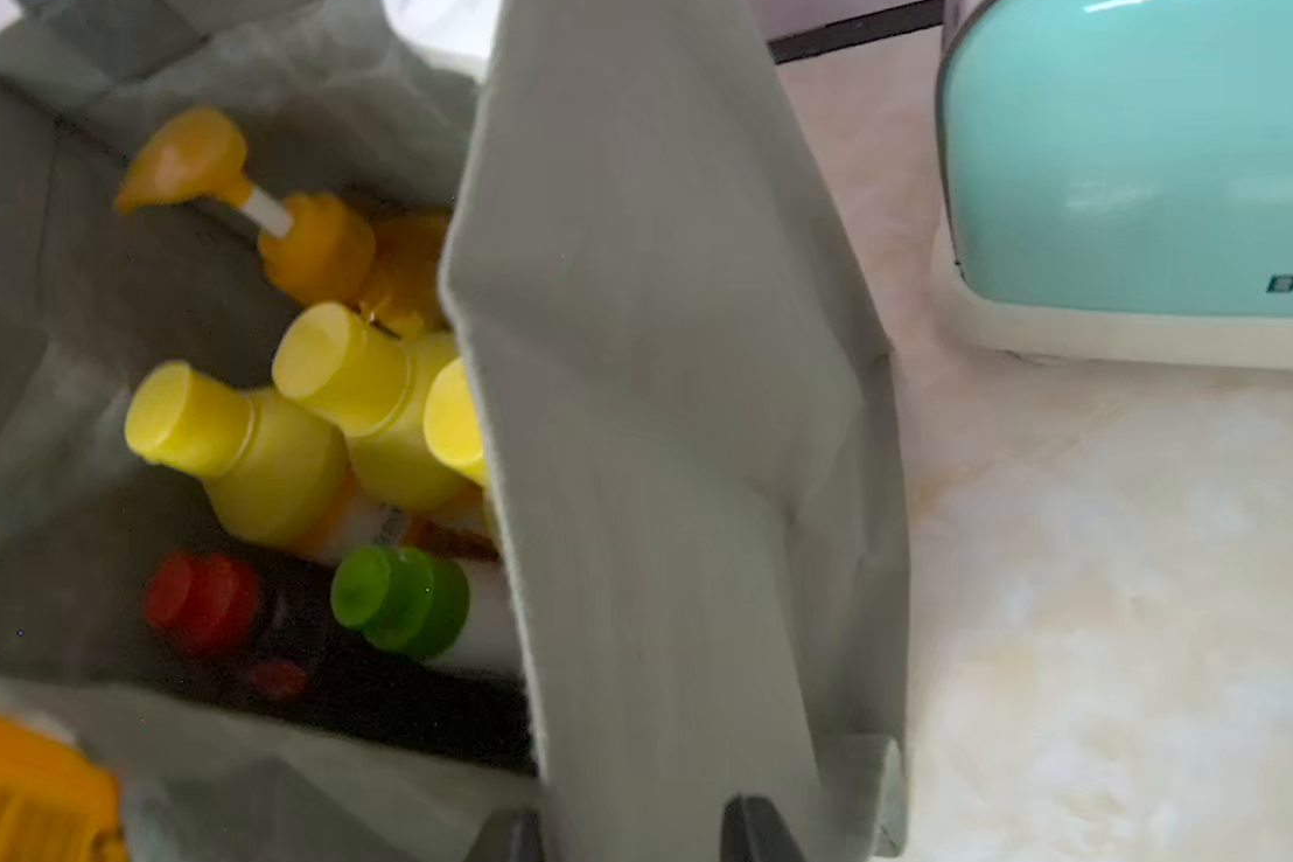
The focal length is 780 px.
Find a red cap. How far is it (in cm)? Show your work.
Pixel: (201, 597)
Endpoints: (147, 591), (256, 617)
Size in the image = √((256 − 147)² + (617 − 591)²) = 112 px
Physical size ≈ 3.6 cm
Distance from the camera = focal length × physical size ÷ size in the image = 780 × 3.6 ÷ 112 = 25.1 cm
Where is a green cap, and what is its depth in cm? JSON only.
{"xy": [399, 597], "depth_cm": 23.6}
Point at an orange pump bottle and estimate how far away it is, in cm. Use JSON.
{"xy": [317, 241], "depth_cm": 25.7}
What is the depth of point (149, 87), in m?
0.252
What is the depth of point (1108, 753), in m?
0.300
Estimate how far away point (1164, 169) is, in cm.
24.9
